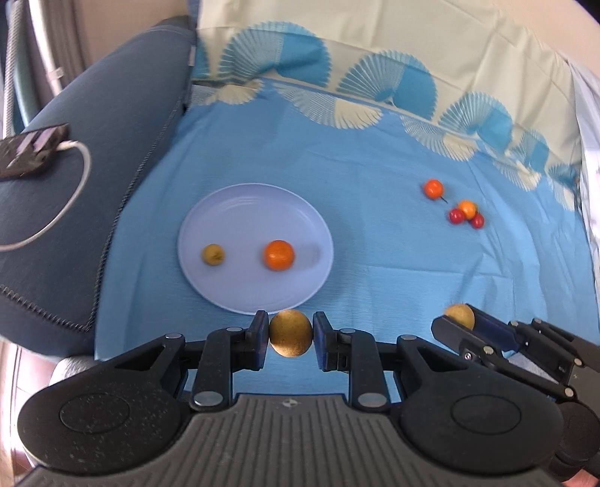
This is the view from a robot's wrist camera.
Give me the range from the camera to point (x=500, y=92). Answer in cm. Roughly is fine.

51 cm.

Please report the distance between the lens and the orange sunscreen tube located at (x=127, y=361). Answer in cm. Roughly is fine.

I can't answer that: there isn't an orange sunscreen tube in the photo.

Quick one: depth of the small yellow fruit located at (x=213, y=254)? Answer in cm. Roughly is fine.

32 cm.

